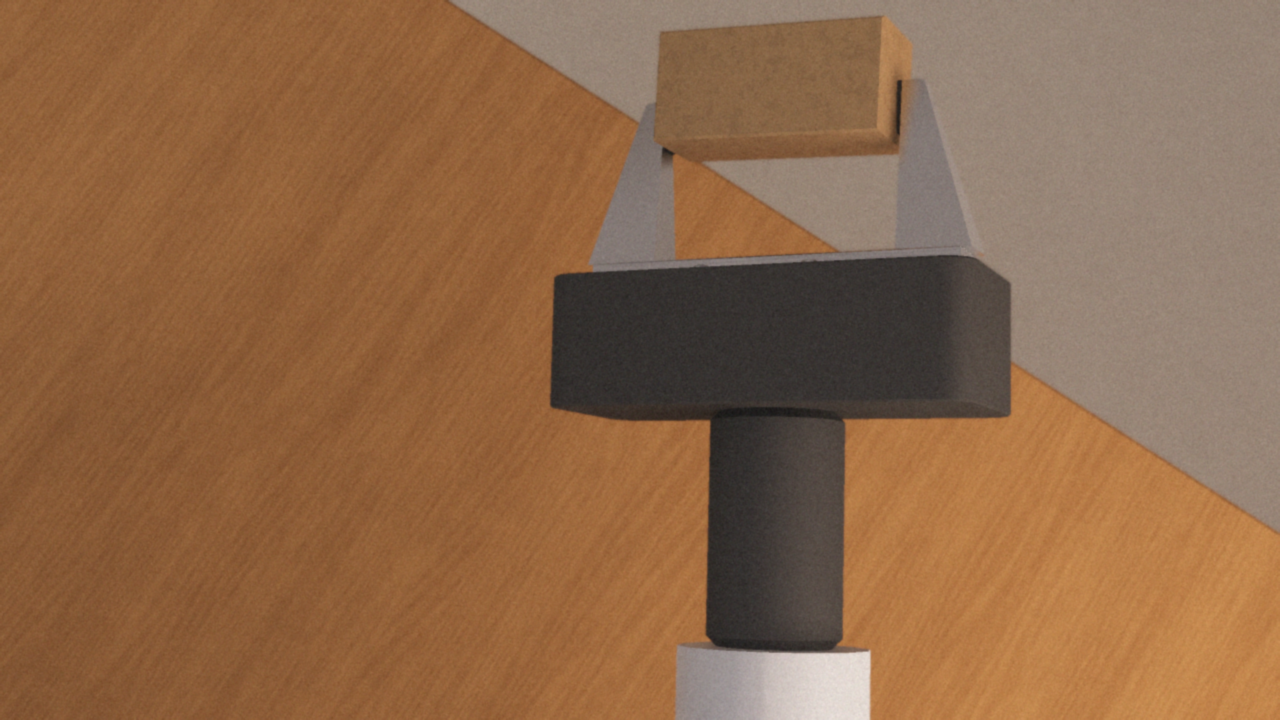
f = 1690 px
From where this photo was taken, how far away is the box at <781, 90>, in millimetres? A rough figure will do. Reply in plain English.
I'd say 509 mm.
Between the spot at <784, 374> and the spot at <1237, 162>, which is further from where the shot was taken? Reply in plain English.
Looks like the spot at <1237, 162>.
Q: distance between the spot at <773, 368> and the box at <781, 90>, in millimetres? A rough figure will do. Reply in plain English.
Around 87 mm.
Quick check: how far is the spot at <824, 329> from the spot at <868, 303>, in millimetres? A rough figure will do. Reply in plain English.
It comes to 15 mm.
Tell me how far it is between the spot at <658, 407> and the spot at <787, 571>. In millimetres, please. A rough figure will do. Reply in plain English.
Looks like 63 mm.
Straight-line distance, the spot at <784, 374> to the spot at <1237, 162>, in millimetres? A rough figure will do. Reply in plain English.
1382 mm
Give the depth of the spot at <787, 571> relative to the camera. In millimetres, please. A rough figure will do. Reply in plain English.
Depth: 489 mm.
